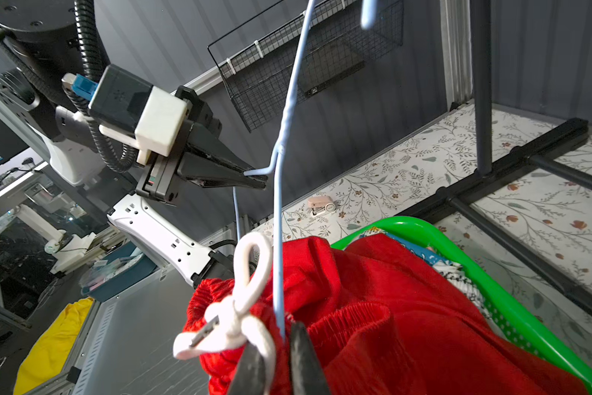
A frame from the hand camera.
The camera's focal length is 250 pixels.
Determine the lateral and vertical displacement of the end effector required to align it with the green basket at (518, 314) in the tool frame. right by 24.1 cm, down by 13.3 cm
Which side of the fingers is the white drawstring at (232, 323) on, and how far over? left by 1.7 cm
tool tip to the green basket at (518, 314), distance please ~30.0 cm
